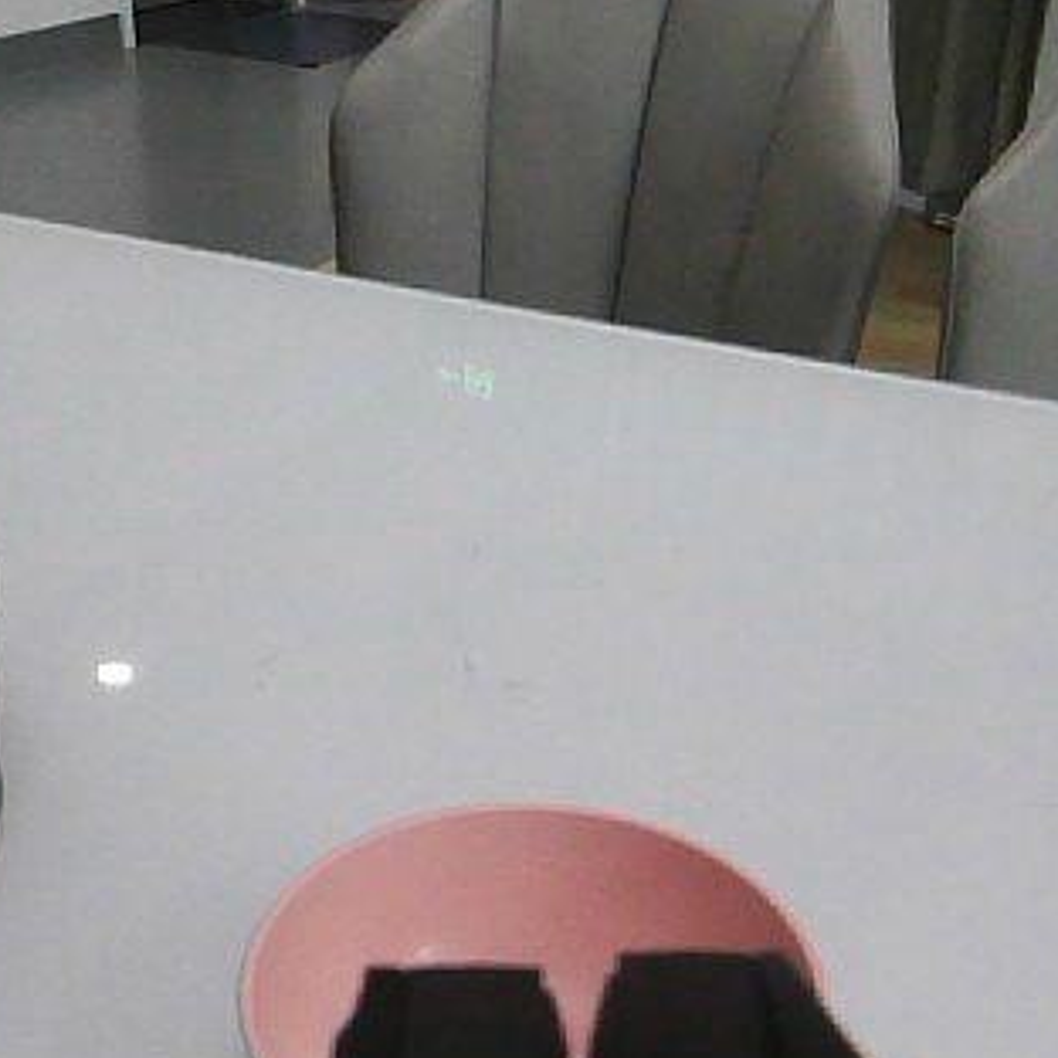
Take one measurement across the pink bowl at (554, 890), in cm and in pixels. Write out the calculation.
Physical size ≈ 13.0 cm
Opposite edges: (244, 987), (772, 899)
Size in pixels = √((772 - 244)² + (987 - 899)²) = 535 px
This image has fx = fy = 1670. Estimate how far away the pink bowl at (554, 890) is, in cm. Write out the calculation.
Distance = focal length · physical size / size in pixels = 1670 · 13.0 / 535 = 40.6 cm
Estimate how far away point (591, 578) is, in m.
0.681
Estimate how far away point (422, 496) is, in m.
0.745
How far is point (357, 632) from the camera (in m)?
0.635
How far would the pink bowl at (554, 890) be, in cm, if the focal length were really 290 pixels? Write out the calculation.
Distance = focal length · physical size / size in pixels = 290 · 13.0 / 535 = 7.0 cm
